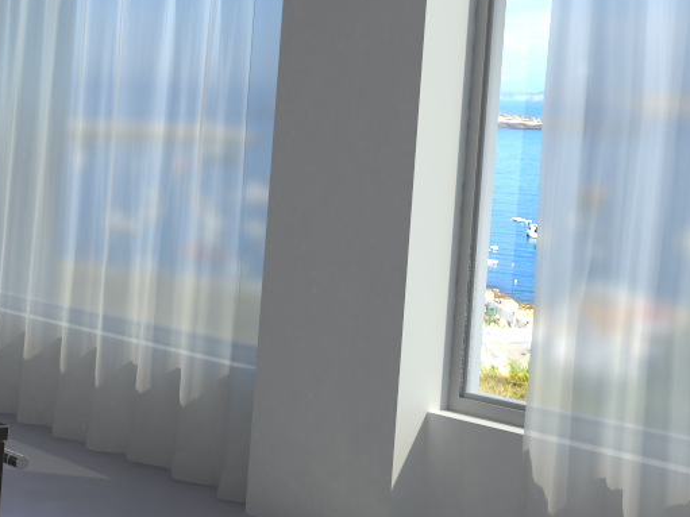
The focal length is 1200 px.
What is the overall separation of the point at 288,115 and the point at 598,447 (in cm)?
171

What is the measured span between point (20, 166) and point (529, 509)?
11.2 feet

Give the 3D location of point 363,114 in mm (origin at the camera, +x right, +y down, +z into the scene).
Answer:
(66, -504, 4153)

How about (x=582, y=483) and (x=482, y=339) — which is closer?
(x=582, y=483)

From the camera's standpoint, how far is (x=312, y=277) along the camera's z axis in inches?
170

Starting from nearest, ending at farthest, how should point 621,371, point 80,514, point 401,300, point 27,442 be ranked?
point 621,371 < point 401,300 < point 80,514 < point 27,442

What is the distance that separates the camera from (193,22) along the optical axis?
16.6ft

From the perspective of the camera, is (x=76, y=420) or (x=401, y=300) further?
(x=76, y=420)

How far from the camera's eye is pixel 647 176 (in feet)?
11.2

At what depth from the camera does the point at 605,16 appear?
350 centimetres

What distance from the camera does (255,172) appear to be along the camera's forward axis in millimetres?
4655

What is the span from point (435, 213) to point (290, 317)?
0.72 metres

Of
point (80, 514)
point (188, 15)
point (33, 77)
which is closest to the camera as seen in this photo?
point (80, 514)

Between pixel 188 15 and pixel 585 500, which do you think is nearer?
pixel 585 500

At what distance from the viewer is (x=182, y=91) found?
200 inches

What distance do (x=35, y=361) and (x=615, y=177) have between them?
3374 mm

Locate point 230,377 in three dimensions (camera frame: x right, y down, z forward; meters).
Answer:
(-0.45, 0.47, 4.79)

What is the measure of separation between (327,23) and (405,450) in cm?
154

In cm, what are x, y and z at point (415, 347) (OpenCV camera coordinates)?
(24, 30, 404)

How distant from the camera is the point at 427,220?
404 centimetres

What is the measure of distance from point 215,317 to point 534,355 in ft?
5.24

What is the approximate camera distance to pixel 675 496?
3343 millimetres

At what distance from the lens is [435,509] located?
4074mm
